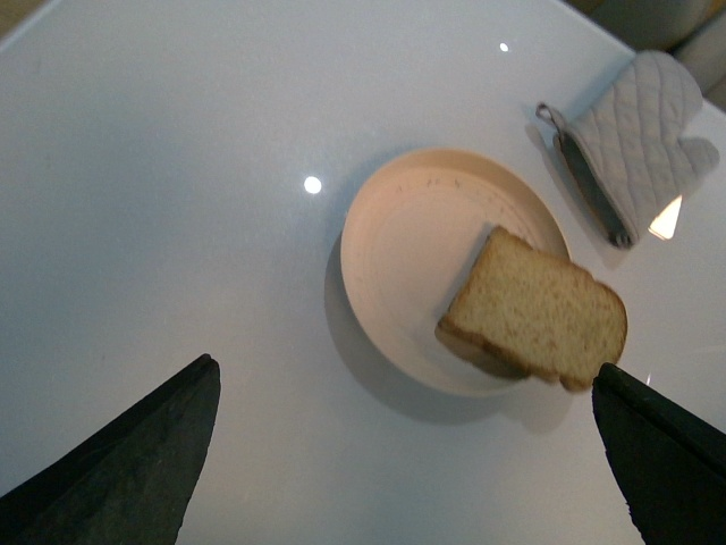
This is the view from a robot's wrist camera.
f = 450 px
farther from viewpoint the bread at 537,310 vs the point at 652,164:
point at 652,164
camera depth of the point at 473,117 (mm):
473
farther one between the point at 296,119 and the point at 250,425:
point at 296,119
